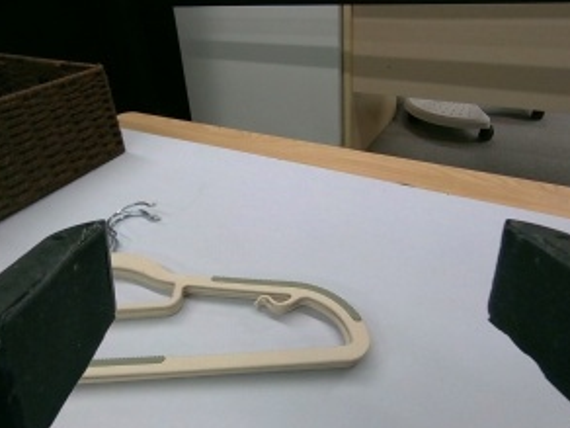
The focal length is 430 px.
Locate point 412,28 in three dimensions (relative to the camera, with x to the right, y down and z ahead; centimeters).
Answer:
(40.0, -58.2, 134.3)

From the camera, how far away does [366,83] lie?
59.83 inches

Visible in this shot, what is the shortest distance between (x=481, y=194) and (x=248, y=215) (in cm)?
24.8

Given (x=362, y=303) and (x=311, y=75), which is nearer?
(x=362, y=303)

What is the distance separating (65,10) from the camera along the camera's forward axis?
3.920 feet

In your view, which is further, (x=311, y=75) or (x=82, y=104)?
(x=311, y=75)

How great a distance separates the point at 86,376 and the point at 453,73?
54.44 inches

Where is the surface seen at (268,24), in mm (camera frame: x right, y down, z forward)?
(-61, -680, 1513)

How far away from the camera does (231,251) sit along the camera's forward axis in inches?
15.11

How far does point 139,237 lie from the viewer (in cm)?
41.2

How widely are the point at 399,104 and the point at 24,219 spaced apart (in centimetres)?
192.6

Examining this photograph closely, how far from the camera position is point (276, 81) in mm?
1619

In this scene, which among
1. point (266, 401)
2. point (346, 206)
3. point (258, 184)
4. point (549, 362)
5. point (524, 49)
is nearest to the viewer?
point (549, 362)

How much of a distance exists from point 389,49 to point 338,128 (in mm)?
332

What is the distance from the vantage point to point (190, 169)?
0.525m

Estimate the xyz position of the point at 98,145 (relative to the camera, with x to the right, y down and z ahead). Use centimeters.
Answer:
(-24.2, -8.9, 53.7)

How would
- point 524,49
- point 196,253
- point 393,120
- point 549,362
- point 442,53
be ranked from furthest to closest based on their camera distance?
point 393,120
point 442,53
point 524,49
point 196,253
point 549,362

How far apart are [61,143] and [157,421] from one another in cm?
37.1

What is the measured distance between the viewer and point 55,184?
1.634ft

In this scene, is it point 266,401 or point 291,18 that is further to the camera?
point 291,18

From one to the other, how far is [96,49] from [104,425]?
1333 mm

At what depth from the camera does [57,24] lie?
1.182 metres

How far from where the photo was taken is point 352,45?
1468mm
